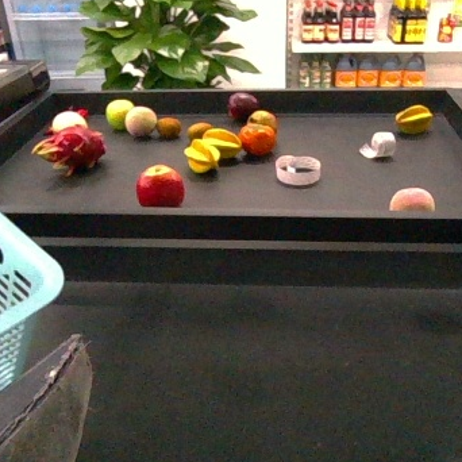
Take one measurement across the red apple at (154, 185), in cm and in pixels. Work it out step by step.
Real size ≈ 9.0 cm
Endpoints: (137, 185), (184, 185)
Size in pixels = 184 - 137 = 47 px
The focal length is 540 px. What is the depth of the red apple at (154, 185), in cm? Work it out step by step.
Distance = focal length * real size / size in pixels = 540 * 9.0 / 47 = 103.4 cm
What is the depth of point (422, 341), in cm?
73.3
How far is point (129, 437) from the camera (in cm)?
61.4
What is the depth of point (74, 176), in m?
1.20
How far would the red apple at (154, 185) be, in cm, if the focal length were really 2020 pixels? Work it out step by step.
Distance = focal length * real size / size in pixels = 2020 * 9.0 / 47 = 386.8 cm
